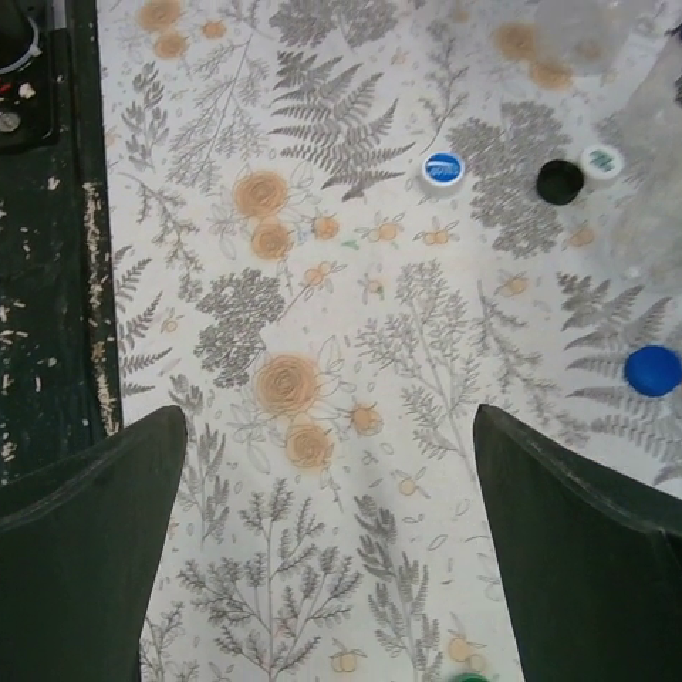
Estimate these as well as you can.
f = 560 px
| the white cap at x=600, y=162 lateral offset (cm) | right by 18.1 |
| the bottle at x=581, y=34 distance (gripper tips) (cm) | 43.3 |
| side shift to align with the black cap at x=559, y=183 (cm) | right by 15.4 |
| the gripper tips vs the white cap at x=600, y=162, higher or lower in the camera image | lower |
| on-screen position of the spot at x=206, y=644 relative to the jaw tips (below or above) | below |
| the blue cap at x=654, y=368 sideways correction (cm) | right by 19.1 |
